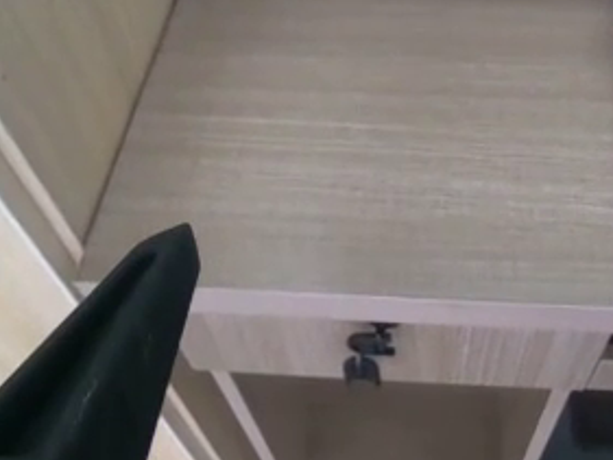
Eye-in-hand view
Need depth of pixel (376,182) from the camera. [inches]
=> The camera is 16.7in from pixel (376,182).
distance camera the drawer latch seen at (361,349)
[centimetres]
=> 41.9cm from the camera.
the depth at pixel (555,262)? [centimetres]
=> 37.9cm.
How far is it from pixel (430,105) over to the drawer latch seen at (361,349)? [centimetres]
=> Approximately 16.2cm.
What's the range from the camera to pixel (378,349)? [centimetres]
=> That's 41.8cm.
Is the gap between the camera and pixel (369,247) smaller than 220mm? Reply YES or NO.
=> NO
